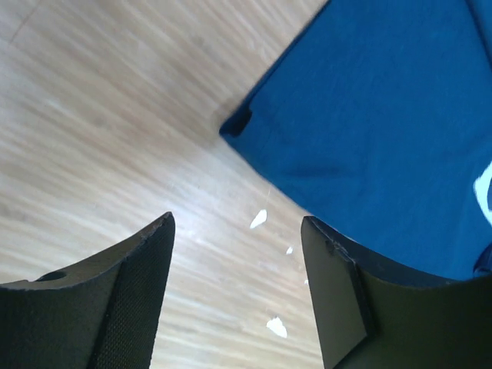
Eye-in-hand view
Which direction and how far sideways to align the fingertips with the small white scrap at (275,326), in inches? 1.2 in right.
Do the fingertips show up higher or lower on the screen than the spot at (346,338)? The fingertips are higher in the photo.
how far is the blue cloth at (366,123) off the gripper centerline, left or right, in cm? That's 9.8 cm right.
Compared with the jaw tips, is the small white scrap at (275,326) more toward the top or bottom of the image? The small white scrap at (275,326) is nearer the bottom of the image than the jaw tips.
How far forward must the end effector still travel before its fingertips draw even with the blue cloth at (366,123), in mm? The blue cloth at (366,123): 107 mm.
